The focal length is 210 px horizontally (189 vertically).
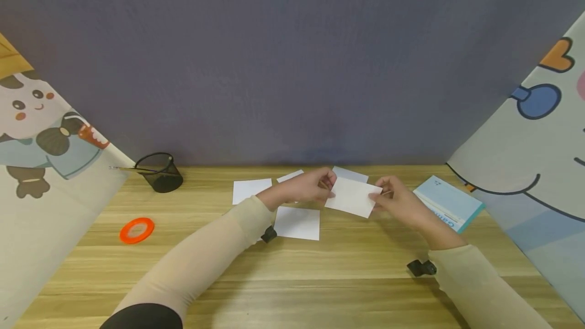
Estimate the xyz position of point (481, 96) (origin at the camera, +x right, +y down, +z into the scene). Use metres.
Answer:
(0.442, -0.175, 0.493)

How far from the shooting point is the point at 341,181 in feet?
1.614

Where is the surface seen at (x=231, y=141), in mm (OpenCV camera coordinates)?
(-154, -67, 556)

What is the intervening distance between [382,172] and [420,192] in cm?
11.9

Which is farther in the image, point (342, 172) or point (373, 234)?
point (342, 172)

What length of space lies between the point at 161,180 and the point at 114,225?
15.8 cm

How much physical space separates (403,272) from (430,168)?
15.97 inches

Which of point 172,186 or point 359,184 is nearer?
point 359,184

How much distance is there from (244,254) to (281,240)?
3.44 inches

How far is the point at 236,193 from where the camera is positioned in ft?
1.942

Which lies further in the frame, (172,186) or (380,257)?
(172,186)

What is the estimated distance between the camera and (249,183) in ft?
2.043

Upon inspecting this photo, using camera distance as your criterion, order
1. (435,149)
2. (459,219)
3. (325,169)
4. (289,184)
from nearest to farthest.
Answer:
(289,184) → (325,169) → (459,219) → (435,149)

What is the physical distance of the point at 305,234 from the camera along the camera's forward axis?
50.1cm

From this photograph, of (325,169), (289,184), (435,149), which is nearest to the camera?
(289,184)

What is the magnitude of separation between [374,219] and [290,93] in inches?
15.44

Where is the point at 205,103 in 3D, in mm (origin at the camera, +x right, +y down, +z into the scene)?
(-188, -151, 475)

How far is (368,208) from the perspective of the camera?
494 mm

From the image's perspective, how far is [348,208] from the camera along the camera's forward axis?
0.496 meters

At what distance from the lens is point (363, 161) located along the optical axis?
669 mm

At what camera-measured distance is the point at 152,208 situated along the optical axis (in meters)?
0.558

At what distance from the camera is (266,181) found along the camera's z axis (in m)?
0.631

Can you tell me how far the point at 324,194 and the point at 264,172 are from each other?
0.752 ft
